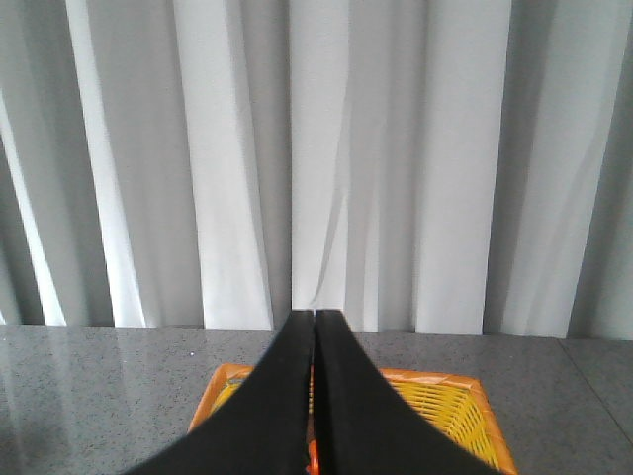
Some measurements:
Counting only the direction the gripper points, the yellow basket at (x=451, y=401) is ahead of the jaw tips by 12 inches.
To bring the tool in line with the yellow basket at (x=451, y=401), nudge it right.
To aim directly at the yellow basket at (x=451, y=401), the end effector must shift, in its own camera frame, down.
